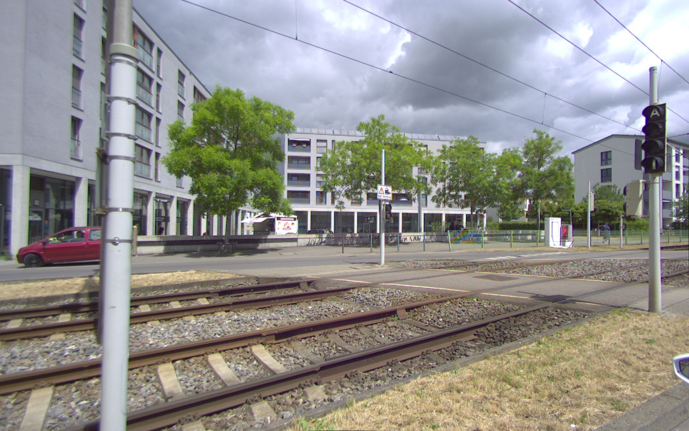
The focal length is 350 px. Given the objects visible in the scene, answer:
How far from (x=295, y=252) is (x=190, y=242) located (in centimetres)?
598

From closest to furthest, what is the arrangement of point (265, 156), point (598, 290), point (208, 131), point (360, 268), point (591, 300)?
point (591, 300) < point (598, 290) < point (360, 268) < point (208, 131) < point (265, 156)

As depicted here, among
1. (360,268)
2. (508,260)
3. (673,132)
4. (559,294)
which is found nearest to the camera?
(559,294)

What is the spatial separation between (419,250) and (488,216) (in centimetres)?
6050

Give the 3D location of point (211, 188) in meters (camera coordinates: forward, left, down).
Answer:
(15.36, 5.91, -1.25)

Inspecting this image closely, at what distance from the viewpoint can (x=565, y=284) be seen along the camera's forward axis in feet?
26.6

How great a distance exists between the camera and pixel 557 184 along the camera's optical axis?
27.8m

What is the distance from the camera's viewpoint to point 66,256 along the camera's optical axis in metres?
13.1

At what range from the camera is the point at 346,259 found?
14.1 m

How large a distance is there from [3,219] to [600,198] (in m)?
53.1

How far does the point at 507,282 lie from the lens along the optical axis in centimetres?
837

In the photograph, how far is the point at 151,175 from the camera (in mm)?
28558

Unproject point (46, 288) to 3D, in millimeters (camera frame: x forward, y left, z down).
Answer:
(7769, 6620, 1483)

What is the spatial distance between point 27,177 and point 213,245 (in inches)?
352

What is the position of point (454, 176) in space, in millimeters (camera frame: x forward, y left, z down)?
(25827, -7864, -2885)

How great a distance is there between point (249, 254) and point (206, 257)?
191 centimetres

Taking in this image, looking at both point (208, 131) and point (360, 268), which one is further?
point (208, 131)

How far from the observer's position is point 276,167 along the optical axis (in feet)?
66.3

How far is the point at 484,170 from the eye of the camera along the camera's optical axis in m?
24.8

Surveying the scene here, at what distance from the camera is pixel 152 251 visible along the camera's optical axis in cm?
1789

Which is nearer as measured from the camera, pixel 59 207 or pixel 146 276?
pixel 146 276

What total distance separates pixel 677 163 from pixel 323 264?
2796 inches

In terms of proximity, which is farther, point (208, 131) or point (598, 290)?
point (208, 131)
